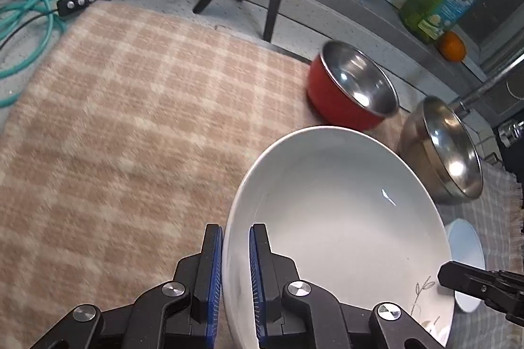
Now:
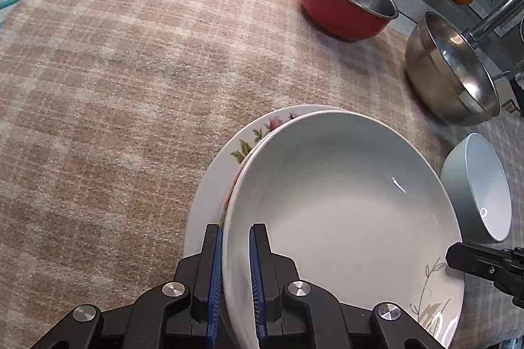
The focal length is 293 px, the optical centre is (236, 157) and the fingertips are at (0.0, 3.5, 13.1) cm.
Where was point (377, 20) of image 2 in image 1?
[378, 118]
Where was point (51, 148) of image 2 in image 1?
[86, 269]
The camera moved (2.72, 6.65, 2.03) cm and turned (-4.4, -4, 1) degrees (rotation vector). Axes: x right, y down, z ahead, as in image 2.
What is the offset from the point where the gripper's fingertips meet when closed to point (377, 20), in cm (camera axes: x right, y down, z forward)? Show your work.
Same point in image 1: (378, 118)
Lens distortion: too large to triangulate
Depth ~ 22.3 cm
Right of the camera ~ 12.9 cm
Down from the camera ~ -12.5 cm
From the fingertips = (right, down, depth) - fingertips = (12.9, -12.5, 22.3) - (0.0, 3.5, 13.1) = (12.9, -16.0, 9.2) cm
If I closed now, would that point be between the fingertips? no
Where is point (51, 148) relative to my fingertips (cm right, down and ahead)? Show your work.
Same point in image 1: (86, 269)
Lens distortion: too large to triangulate
Depth ~ 15.2 cm
Right of the camera ~ -11.2 cm
Down from the camera ~ -0.5 cm
From the fingertips = (right, down, depth) - fingertips = (-11.2, -0.5, 15.2) - (0.0, 3.5, 13.1) = (-11.2, -4.0, 2.1) cm
If I closed now, would that point be between the fingertips? no
